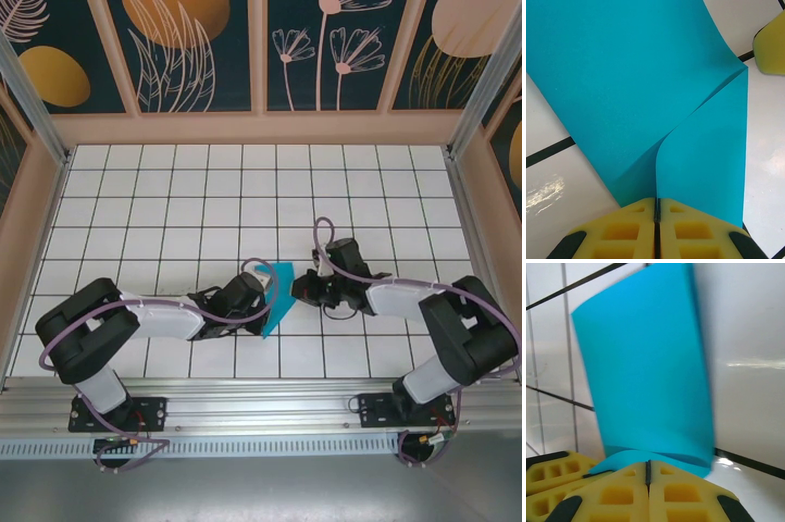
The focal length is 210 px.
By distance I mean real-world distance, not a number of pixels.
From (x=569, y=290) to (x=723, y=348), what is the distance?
0.146m

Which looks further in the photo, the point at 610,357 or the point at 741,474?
the point at 610,357

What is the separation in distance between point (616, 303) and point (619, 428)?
0.082 m

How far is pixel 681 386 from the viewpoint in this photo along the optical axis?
0.109 meters

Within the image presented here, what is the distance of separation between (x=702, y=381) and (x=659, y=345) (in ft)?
0.099

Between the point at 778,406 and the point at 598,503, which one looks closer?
the point at 598,503

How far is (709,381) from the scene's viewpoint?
0.329ft

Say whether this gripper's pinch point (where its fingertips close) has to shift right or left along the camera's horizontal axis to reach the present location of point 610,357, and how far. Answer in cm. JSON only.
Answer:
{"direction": "left", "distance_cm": 2.7}

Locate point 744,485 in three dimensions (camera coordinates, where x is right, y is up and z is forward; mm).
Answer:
(39, -41, 95)

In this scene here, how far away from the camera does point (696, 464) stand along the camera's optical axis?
111 millimetres

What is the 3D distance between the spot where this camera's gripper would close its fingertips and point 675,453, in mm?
30

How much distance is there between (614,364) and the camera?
14.0cm

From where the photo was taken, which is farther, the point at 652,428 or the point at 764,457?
the point at 652,428

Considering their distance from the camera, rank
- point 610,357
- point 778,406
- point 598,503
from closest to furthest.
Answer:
point 598,503, point 778,406, point 610,357

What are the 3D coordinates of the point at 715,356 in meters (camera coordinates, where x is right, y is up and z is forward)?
(0.027, 0.016, 0.096)

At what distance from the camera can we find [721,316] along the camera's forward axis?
92mm

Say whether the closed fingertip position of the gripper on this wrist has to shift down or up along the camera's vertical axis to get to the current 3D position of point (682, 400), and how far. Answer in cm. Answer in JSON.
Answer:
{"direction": "up", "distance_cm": 3.1}

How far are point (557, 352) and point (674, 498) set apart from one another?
0.615 ft

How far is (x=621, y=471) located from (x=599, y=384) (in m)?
0.089

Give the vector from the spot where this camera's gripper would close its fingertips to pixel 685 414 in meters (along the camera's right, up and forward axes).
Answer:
(0.018, 0.024, 0.018)

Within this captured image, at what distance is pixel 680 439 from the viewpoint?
0.116 meters

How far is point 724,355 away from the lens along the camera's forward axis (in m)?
0.093

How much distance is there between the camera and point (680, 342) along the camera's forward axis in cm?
10.5

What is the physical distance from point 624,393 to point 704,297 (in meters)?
0.075

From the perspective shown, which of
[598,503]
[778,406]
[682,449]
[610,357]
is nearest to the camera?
[598,503]

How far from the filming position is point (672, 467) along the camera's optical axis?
82mm

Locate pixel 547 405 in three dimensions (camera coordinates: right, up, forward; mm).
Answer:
(-128, -15, 246)
